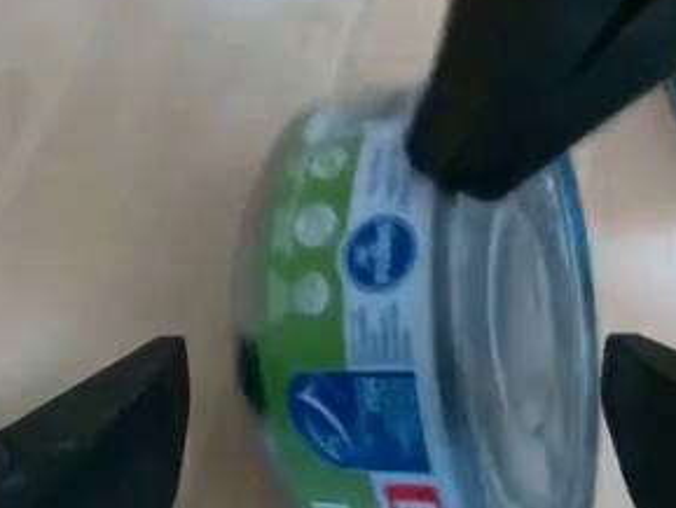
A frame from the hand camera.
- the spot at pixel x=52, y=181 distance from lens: 11.9 cm
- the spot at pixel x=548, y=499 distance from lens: 11.0 cm
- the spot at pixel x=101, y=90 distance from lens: 12.9 cm
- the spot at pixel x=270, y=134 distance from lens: 15.2 cm
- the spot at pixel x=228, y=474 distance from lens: 12.9 cm
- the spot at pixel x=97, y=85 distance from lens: 12.8 cm
